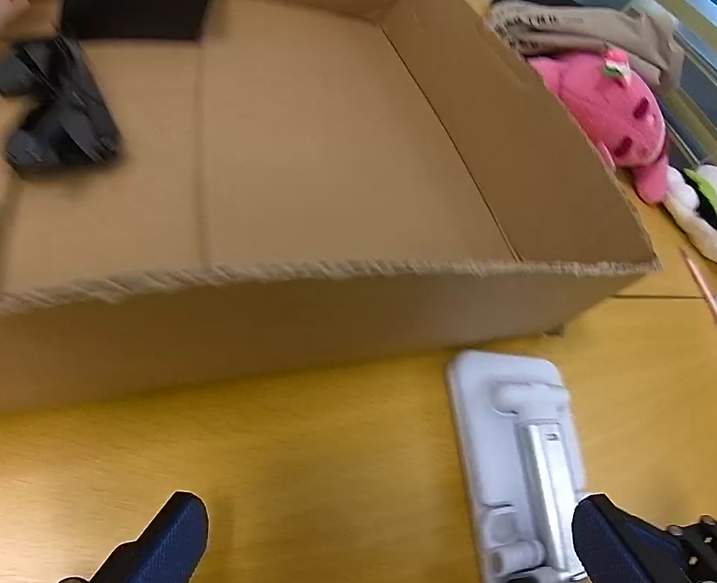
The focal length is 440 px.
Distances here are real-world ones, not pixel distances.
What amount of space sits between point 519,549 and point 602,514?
70mm

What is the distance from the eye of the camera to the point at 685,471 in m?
0.230

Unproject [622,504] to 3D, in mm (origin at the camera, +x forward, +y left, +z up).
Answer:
(190, -145, -112)

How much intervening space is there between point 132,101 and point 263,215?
10.7 cm

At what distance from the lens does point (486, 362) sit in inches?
7.20

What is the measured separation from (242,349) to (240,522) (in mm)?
58

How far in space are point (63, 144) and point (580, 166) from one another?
0.248 meters

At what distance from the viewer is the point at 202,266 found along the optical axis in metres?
0.165

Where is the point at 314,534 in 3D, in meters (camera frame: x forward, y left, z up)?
(0.130, 0.016, -0.079)

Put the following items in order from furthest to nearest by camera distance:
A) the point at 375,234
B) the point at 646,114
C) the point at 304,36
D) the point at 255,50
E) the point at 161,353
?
1. the point at 646,114
2. the point at 304,36
3. the point at 255,50
4. the point at 375,234
5. the point at 161,353

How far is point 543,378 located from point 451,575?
0.098 m

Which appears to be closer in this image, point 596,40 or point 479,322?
point 479,322

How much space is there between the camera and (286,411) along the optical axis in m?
0.150

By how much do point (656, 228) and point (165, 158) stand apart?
1.672 ft

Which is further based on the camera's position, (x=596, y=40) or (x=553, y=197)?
(x=596, y=40)

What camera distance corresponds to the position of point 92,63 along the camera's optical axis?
205 millimetres

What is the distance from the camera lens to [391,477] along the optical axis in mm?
151

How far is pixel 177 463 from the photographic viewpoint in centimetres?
12.6

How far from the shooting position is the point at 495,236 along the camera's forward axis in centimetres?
25.3

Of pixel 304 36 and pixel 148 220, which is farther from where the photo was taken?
pixel 304 36

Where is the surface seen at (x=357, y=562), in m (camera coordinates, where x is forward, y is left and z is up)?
(0.129, 0.002, -0.091)

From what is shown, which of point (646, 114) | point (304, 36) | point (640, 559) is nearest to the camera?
point (640, 559)

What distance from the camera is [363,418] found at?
16.0 centimetres
